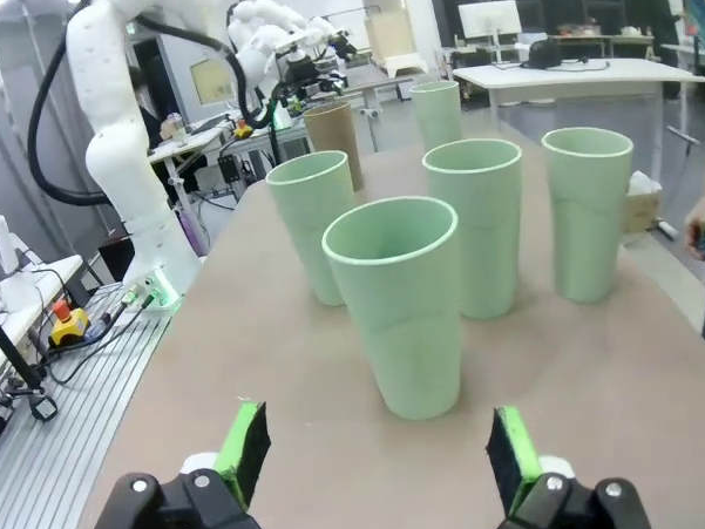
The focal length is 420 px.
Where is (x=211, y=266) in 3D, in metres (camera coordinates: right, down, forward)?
(-0.228, 0.003, 0.661)

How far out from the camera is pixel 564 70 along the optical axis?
5.335ft

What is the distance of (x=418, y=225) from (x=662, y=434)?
0.251m

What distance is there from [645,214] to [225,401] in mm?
2350

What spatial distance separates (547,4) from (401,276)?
21.032 ft

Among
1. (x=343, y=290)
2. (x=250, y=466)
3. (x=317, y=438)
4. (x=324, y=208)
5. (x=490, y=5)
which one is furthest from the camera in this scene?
(x=490, y=5)

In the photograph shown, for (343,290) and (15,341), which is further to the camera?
(15,341)

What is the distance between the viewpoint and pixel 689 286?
152.4 cm

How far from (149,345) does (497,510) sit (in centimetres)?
72.5

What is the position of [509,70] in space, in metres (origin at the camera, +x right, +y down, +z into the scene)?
(0.732, -0.911, 1.745)

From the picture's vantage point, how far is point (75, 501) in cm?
46.1

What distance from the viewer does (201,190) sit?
2713 mm

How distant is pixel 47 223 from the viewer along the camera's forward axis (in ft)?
11.304

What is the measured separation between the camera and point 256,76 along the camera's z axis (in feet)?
3.000

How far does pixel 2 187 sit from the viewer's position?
281.4cm

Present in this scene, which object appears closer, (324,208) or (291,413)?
(291,413)

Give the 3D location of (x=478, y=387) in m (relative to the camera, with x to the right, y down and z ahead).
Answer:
(0.107, 0.104, 0.339)

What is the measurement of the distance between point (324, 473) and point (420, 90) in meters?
0.613

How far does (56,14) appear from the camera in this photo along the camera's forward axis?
11.104ft

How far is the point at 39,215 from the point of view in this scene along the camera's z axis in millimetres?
3329

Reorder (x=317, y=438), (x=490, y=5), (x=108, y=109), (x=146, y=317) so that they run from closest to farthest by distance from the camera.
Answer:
(x=317, y=438)
(x=108, y=109)
(x=146, y=317)
(x=490, y=5)

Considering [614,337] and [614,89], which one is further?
[614,89]

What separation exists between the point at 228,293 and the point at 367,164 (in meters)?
0.458
